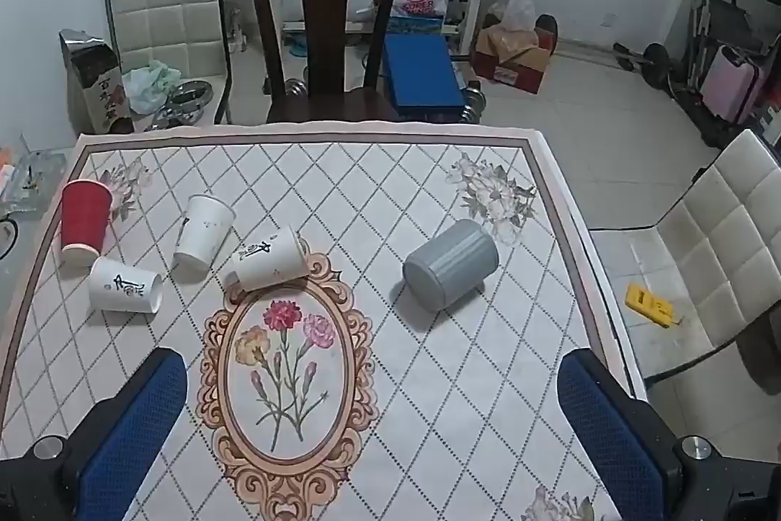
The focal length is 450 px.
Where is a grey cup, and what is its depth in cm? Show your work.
Pixel: (449, 272)
Endpoints: (412, 293), (492, 238)
Span in pixels = √((492 − 412)² + (293 − 238)²) = 97 px
Actual span ≈ 12.2 cm
Distance from the camera = focal length × actual span ÷ span in pixels = 450 × 12.2 ÷ 97 = 56.6 cm
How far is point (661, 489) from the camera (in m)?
0.056
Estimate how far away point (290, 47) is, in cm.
220.6
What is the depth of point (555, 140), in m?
1.938
